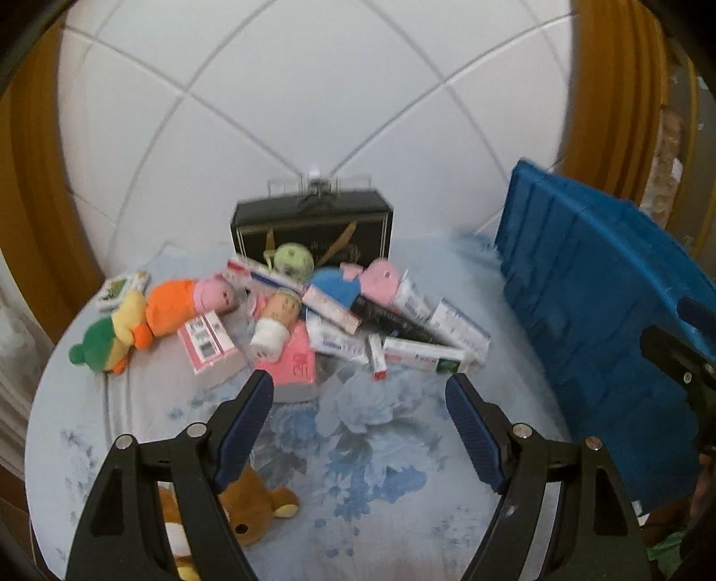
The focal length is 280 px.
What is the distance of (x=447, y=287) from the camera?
0.58 metres

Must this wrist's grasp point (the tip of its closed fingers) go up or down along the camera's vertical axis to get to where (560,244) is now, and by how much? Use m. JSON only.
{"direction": "up", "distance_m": 0.118}

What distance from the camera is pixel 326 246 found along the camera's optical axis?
467 mm

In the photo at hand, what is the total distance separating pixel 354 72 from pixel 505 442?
66.3 cm

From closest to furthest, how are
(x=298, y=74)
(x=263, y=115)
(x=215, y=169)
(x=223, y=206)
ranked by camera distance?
(x=298, y=74), (x=263, y=115), (x=215, y=169), (x=223, y=206)

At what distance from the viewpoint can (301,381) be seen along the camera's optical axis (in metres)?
0.35

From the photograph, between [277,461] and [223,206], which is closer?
[277,461]

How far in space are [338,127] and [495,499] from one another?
2.446 feet

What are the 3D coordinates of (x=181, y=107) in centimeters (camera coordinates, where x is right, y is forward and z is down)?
(-39.7, 40.9, -44.2)

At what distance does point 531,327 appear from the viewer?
0.43 m

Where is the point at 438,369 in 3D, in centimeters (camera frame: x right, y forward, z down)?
(13.0, 41.4, 10.6)

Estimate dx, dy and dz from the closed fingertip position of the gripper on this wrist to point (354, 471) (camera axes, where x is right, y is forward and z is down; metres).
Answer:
(-0.003, 0.173, 0.181)

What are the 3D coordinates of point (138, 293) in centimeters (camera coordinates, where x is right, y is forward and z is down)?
(-40.2, 39.1, -1.6)

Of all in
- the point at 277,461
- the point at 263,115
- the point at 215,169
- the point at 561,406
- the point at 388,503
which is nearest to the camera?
the point at 388,503

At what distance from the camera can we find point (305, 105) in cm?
48.3

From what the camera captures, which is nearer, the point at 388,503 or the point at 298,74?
the point at 388,503

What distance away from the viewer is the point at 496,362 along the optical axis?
0.43 meters

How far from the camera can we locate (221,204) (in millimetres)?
597

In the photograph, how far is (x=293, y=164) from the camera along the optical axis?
57.3 cm

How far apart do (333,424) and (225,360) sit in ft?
0.59

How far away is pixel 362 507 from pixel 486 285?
20.69 inches

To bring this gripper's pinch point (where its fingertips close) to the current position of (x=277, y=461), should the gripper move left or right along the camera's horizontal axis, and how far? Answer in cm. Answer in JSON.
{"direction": "left", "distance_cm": 10.3}

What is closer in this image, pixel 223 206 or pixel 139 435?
pixel 139 435

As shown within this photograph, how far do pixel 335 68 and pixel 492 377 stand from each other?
0.69 meters

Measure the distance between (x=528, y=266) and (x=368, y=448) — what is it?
379mm

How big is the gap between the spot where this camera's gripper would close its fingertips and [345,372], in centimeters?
29.9

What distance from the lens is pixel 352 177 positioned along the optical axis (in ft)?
2.02
